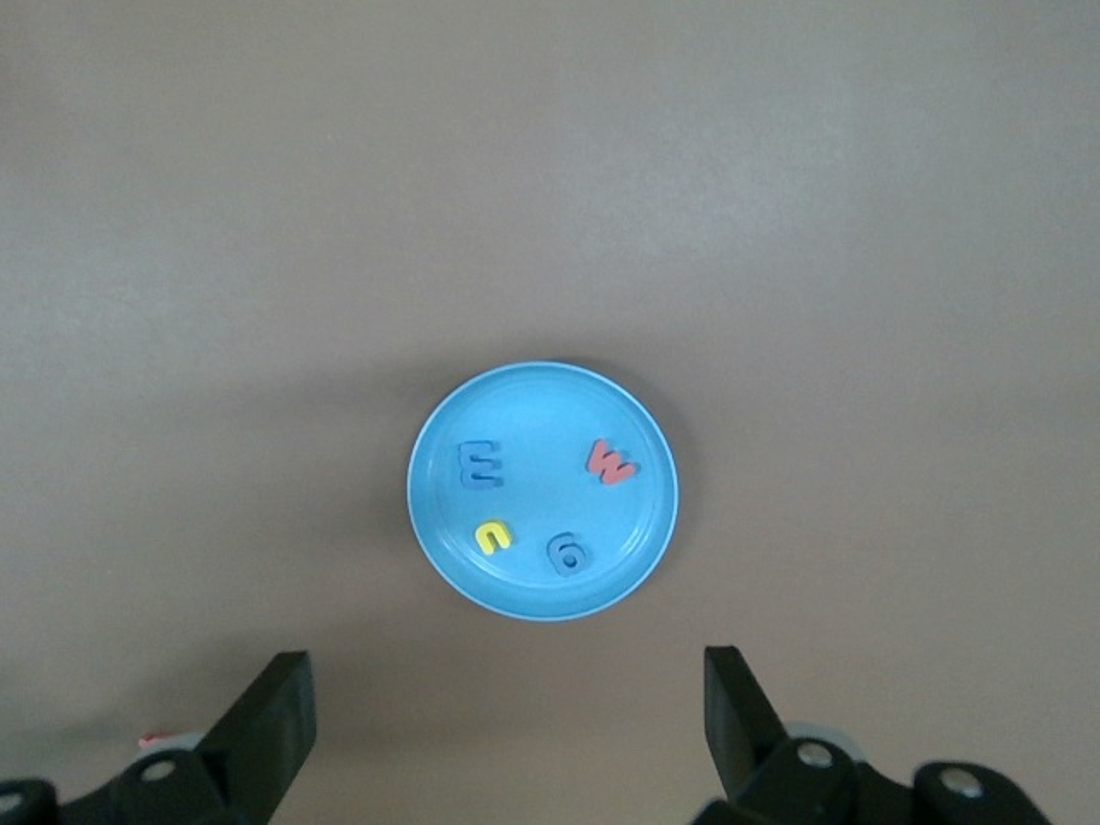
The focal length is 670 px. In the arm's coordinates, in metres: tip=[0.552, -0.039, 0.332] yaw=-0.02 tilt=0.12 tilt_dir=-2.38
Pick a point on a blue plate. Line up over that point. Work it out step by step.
Blue plate: at (543, 490)
Where the gripper would land: (574, 405)
Gap right in the picture: about -0.024 m
Gap up in the picture: about -0.065 m
Picture right, in the arm's axes = (cos(yaw), sin(yaw)) = (cos(-0.02), sin(-0.02)) = (1.000, -0.020)
Picture up, in the arm's axes = (-sin(yaw), cos(yaw)) = (0.020, 1.000)
Move = gap right * picture right + gap up * picture up = -0.024 * (1.000, -0.020) + (-0.065) * (0.020, 1.000) = (-0.025, -0.065) m
Target = tip + move = (0.552, -0.039) + (-0.025, -0.065) = (0.527, -0.104) m
Length of the move = sqrt((-0.025)^2 + (-0.065)^2) = 0.070 m
Lined up already (within 0.02 m)? 0.070 >= 0.02, so no
